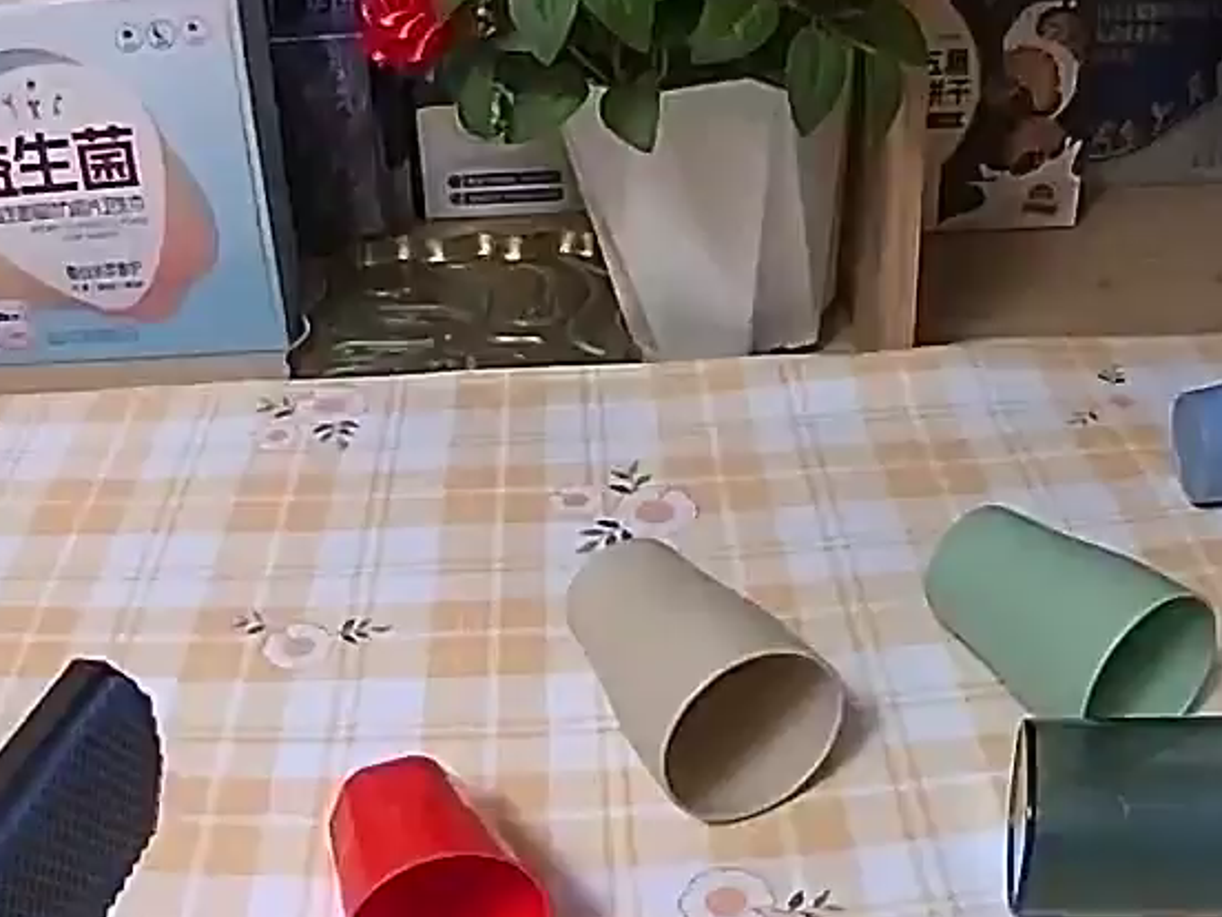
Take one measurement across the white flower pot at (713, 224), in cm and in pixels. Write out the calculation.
Physical size: about 13.3 cm
Edge pixels: (598, 234), (838, 205)
Size in pixels = sqrt((838 - 598)^2 + (234 - 205)^2) = 242 px
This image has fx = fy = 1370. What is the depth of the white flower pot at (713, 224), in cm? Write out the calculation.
Depth = focal length * physical size / size in pixels = 1370 * 13.3 / 242 = 75.3 cm
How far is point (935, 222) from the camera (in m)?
0.959
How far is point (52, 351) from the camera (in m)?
0.804
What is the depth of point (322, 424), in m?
0.703
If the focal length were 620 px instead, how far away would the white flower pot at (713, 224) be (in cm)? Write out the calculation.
Depth = focal length * physical size / size in pixels = 620 * 13.3 / 242 = 34.1 cm
